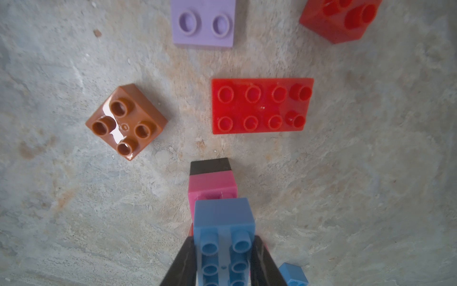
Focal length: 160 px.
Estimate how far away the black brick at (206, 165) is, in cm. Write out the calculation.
Actual size ≈ 3.1 cm
Edges: (189, 168), (229, 163)
Size in pixels = √((229 − 189)² + (168 − 163)²) = 40 px
Depth = focal length × actual size ÷ size in pixels = 160 × 3.1 ÷ 40 = 12.4 cm
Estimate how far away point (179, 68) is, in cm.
10.6
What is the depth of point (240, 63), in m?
0.109
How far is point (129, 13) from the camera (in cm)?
9.1
